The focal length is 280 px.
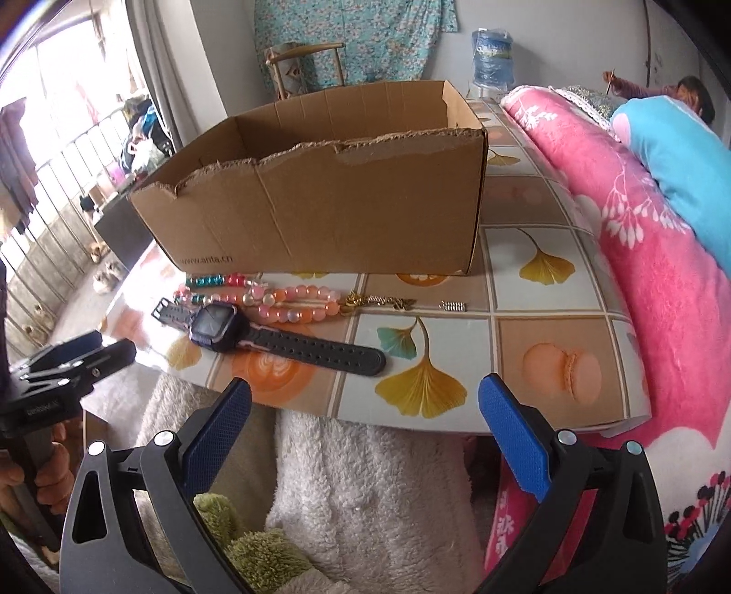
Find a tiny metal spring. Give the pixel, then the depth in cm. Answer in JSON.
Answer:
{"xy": [452, 306], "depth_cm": 19.2}

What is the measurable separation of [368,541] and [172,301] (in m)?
0.281

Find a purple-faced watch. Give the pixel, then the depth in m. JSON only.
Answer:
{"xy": [218, 328], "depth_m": 0.196}

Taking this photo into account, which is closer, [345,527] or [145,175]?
[345,527]

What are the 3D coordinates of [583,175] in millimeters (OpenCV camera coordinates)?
(314, -180, 277)

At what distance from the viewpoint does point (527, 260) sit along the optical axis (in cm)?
20.2

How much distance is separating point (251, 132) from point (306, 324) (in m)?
0.321

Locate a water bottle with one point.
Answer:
(491,60)

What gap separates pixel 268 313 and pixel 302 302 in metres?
0.028

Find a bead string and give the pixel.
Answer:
(293, 299)

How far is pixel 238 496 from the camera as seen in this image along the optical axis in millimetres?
177

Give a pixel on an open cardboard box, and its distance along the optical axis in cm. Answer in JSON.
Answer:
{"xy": [329, 206], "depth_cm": 17.6}

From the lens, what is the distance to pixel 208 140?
278 millimetres

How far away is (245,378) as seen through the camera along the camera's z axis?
0.597 feet

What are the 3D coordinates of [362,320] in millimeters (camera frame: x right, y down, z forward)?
(0, 13, 198)

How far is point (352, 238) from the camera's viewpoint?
0.197 m

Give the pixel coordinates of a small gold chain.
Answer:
[379, 302]

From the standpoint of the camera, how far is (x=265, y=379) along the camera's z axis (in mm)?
180

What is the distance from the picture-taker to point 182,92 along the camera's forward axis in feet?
3.621

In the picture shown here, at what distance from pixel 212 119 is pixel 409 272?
5.984ft

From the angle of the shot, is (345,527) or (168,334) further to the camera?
(168,334)

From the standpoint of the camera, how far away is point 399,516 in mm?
130

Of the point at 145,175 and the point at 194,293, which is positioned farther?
the point at 145,175
